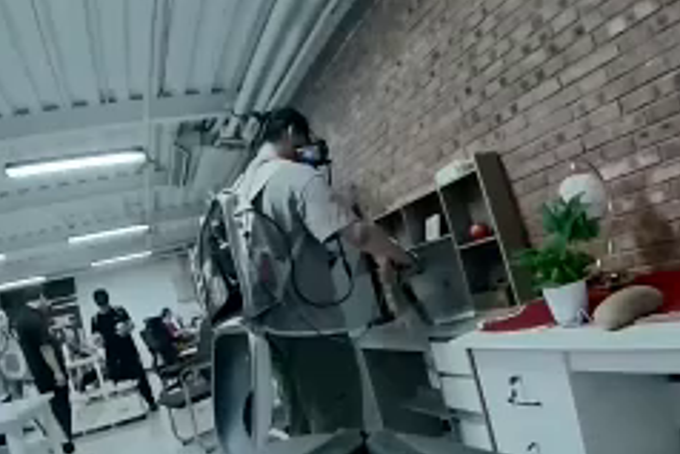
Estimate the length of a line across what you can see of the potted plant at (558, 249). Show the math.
Real span ≈ 26.5 cm
Endpoints: (549, 308), (566, 198)
Apparent span = √((566 − 549)² + (308 − 198)²) = 111 px
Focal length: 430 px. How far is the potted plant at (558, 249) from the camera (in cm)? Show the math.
Depth = focal length × real span / apparent span = 430 × 26.5 / 111 = 102.7 cm
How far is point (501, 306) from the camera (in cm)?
158.5
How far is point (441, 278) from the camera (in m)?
2.138
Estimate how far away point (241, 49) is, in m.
3.265
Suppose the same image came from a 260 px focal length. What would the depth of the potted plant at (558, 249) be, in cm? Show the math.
Depth = focal length × real span / apparent span = 260 × 26.5 / 111 = 62.1 cm
